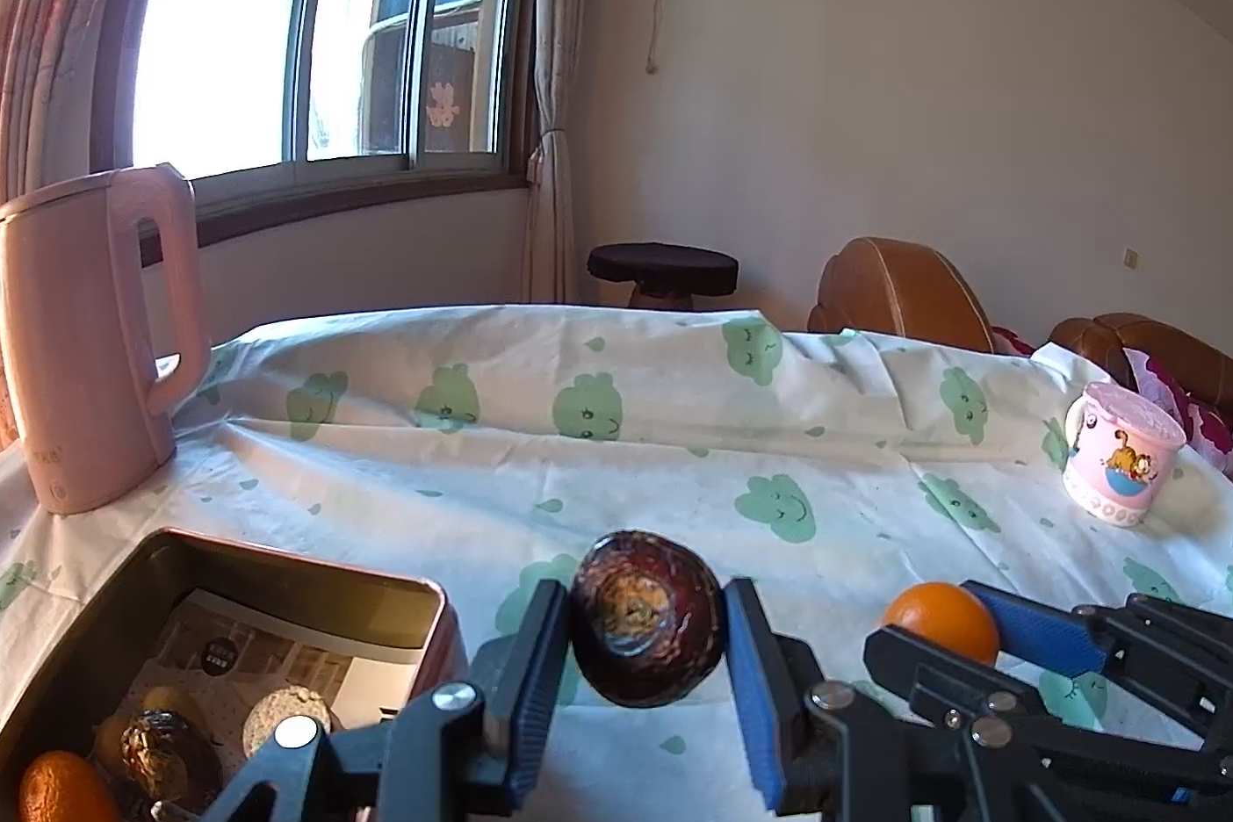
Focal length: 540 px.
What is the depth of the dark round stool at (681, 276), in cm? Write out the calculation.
True span ≈ 54.7 cm
Endpoints: (594, 276), (738, 276)
Apparent span = 738 - 594 = 144 px
Distance from the camera = focal length · true span / apparent span = 540 · 54.7 / 144 = 205.1 cm
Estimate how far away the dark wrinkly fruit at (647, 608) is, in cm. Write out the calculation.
True span ≈ 3.9 cm
Endpoints: (645, 532), (651, 705)
Apparent span = √((651 - 645)² + (705 - 532)²) = 173 px
Distance from the camera = focal length · true span / apparent span = 540 · 3.9 / 173 = 12.2 cm
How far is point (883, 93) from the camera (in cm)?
176.8
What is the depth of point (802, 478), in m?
0.319
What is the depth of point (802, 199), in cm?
210.7
